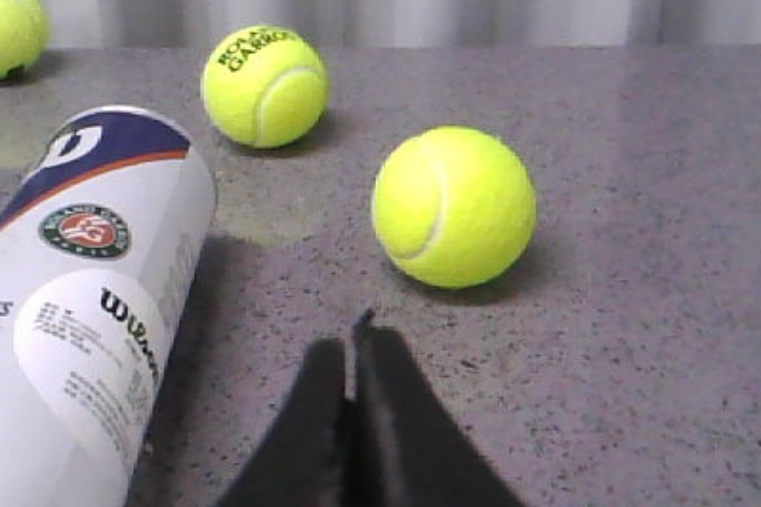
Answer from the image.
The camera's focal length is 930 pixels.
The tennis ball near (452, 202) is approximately 63 millimetres in width.
